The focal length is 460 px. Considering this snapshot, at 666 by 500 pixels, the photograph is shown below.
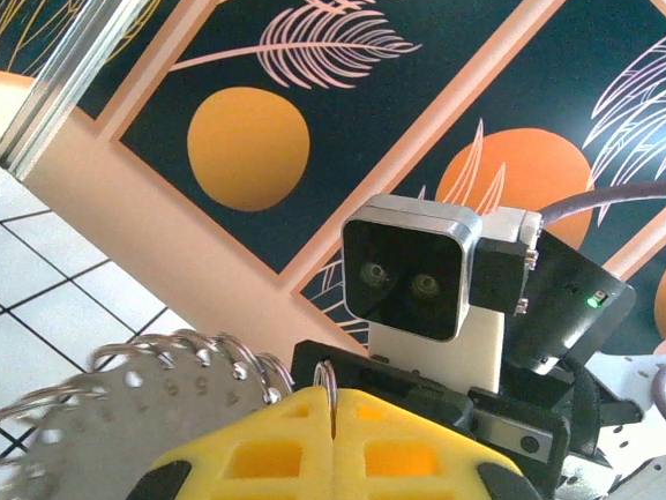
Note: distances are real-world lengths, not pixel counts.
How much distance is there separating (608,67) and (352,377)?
0.644 meters

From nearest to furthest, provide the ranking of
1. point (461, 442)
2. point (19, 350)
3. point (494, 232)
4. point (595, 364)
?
point (461, 442), point (494, 232), point (595, 364), point (19, 350)

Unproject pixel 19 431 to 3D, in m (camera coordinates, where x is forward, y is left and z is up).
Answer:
(0.344, 0.242, -0.140)

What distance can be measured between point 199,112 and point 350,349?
0.423 meters

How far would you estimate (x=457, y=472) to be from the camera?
6.2 centimetres

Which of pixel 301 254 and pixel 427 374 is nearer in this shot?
pixel 427 374

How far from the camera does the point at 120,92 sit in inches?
25.33

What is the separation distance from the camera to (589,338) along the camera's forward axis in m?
0.234

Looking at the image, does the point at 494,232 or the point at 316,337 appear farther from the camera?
the point at 316,337

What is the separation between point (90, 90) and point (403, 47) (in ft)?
1.469

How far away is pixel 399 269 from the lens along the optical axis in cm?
15.4

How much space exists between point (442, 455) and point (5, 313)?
479 millimetres

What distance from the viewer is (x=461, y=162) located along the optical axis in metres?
0.653

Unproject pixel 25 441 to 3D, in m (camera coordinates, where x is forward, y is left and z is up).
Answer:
(0.341, 0.234, -0.146)

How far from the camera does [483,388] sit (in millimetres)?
168

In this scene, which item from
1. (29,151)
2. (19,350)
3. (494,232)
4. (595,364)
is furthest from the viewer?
(29,151)

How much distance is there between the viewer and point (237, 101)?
0.642m

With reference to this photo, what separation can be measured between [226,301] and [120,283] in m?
0.170

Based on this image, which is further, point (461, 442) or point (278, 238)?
point (278, 238)

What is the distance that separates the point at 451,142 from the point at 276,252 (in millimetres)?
301

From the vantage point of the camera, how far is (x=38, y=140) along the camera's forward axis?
25.52 inches

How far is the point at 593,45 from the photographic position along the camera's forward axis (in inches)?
23.95

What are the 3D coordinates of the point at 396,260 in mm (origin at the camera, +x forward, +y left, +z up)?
(153, -21, -3)
